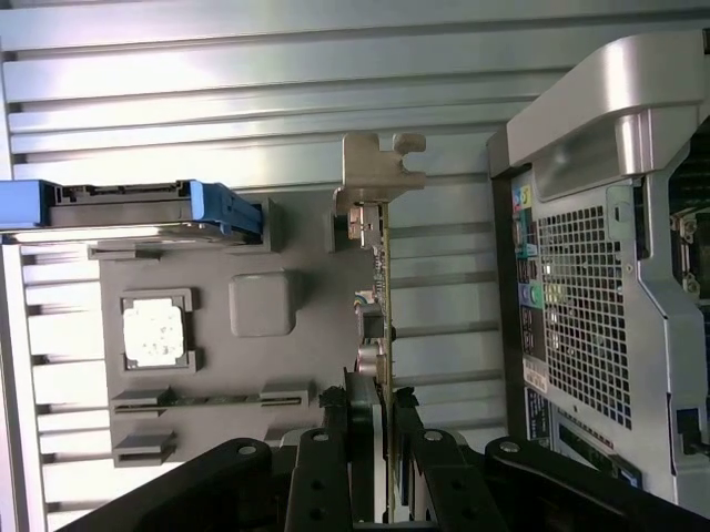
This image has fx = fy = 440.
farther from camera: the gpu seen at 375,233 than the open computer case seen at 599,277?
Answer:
nope
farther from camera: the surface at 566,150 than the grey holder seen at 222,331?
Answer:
nope
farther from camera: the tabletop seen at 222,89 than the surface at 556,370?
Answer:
yep
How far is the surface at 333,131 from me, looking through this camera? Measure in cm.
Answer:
34.6
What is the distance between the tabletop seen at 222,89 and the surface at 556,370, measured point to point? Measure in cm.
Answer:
32.1
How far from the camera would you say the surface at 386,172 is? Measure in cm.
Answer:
13.5
